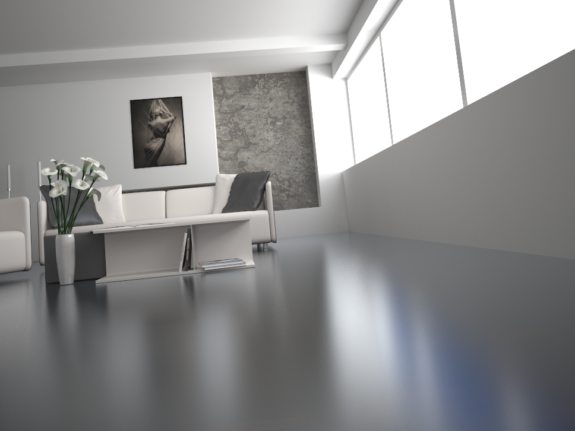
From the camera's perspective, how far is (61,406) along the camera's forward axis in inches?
38.4

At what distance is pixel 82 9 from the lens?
4.97 metres

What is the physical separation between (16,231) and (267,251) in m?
2.08

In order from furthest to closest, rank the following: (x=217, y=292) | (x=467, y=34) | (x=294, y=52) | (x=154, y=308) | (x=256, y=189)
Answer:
(x=294, y=52)
(x=256, y=189)
(x=467, y=34)
(x=217, y=292)
(x=154, y=308)

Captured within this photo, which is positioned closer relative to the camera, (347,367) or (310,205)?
(347,367)

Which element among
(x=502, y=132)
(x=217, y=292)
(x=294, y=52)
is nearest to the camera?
(x=217, y=292)

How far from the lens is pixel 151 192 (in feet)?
18.8

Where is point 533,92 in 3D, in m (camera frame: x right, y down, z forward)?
(1.16, -0.58, 2.42)

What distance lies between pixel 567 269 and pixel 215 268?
77.4 inches

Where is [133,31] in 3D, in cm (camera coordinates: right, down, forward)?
(-172, -205, 567)

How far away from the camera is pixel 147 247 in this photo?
11.6 ft

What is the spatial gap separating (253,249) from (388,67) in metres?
2.44

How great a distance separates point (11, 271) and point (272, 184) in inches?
167

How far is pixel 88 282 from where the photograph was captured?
133 inches

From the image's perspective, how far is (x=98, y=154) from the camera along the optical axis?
24.3 ft

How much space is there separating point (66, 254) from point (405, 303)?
2.40 m

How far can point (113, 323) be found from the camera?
1.78 metres

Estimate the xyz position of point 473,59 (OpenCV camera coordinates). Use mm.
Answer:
(1329, -1108, 3629)

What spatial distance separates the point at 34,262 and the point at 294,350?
6.58 m

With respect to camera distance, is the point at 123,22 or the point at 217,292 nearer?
the point at 217,292

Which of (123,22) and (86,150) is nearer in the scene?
(123,22)

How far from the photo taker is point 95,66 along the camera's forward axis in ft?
22.3

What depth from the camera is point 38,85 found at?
24.1 ft
